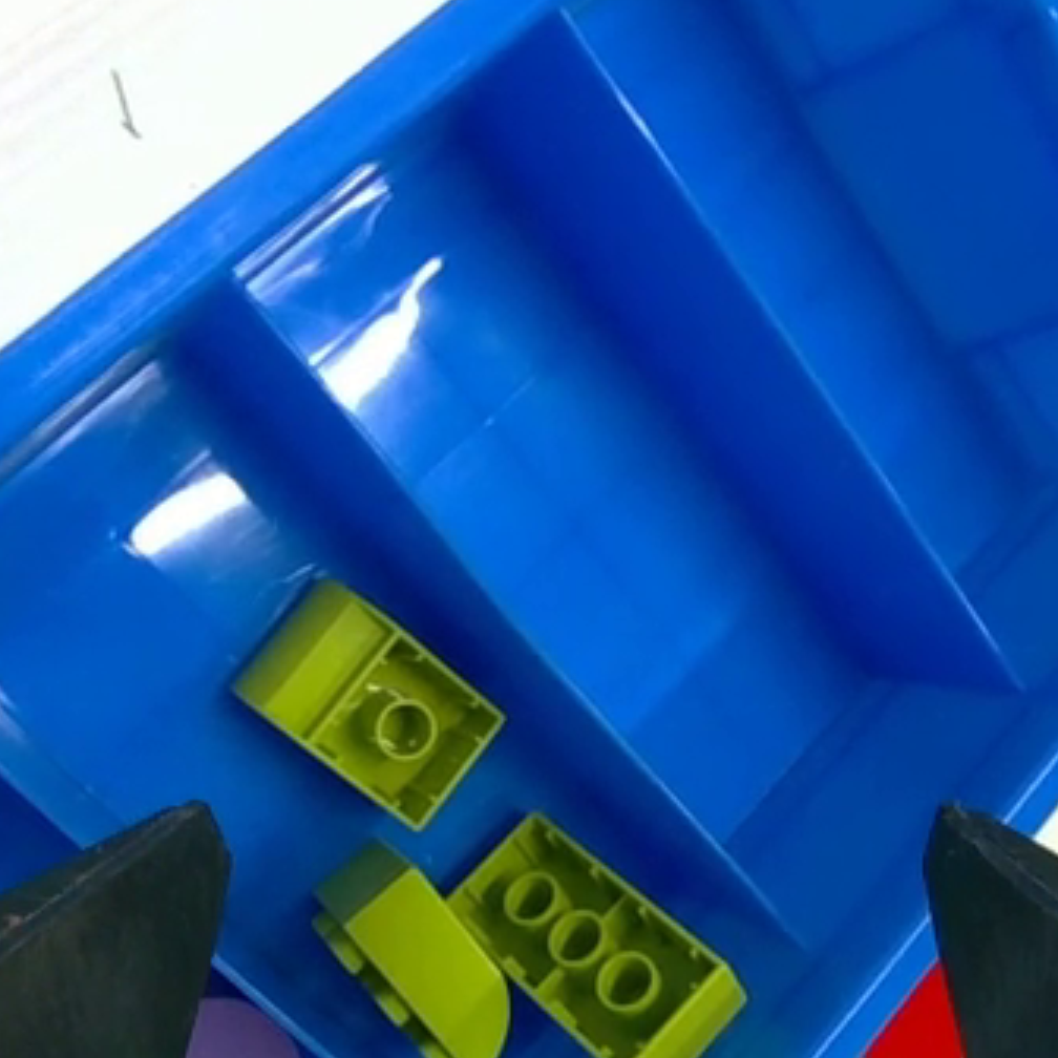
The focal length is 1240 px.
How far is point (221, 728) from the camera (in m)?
0.265
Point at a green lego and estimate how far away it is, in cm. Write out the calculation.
Location: (344, 681)
Edges: (278, 630), (463, 773)
Apparent size = √((463 - 278)² + (773 - 630)²) = 234 px
True size ≈ 4.9 cm
Depth = focal length · true size / apparent size = 1240 · 4.9 / 234 = 26.0 cm
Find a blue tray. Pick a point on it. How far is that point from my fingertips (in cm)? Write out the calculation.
Where the fingertips would meet: at (569, 835), depth ≈ 14.9 cm
Blue tray: at (735, 332), depth ≈ 26.4 cm
Forward = object depth - fingertip depth = 26.4 - 14.9 = 11.5 cm
Right of the fingertips ≈ 3.0 cm
Down from the fingertips ≈ -9.3 cm
Straight-line distance = √(forward² + right² + down²) = √(11.5² + 3.0² + (-9.3)²) = 15.1 cm
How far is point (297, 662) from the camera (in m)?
0.253
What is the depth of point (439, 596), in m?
0.253
